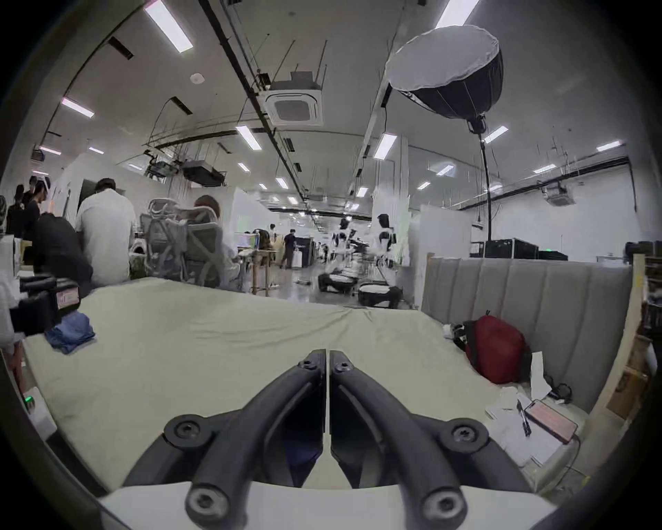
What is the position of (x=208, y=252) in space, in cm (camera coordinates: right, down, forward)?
(-76.9, -8.5, 108.3)

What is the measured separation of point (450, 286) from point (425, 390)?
0.61 m

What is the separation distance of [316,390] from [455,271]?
0.93 meters

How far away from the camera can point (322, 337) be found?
647 millimetres

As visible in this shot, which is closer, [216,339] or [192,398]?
[192,398]

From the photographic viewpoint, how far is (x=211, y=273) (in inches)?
45.91

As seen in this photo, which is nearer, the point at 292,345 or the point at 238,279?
the point at 292,345

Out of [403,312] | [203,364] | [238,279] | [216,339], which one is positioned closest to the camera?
[203,364]

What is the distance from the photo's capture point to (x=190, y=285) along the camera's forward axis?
103.8 cm

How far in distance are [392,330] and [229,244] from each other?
1.10 meters

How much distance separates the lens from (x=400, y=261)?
306.7 cm

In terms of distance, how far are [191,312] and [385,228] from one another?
2819 millimetres

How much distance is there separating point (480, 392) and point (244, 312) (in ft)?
2.87

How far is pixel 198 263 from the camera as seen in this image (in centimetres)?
111.2

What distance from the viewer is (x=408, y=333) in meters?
0.73

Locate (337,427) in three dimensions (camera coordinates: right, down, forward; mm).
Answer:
(3, 78, 74)

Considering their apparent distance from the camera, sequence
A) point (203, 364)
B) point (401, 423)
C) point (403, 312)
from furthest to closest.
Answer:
point (403, 312)
point (203, 364)
point (401, 423)

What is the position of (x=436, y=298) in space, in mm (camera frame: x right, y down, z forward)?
(554, 176, 930)

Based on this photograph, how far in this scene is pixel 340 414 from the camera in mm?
72

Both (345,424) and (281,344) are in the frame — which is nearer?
(345,424)

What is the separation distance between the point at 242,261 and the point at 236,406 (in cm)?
131.2

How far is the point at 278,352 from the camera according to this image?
1.675ft

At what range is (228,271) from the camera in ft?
4.08
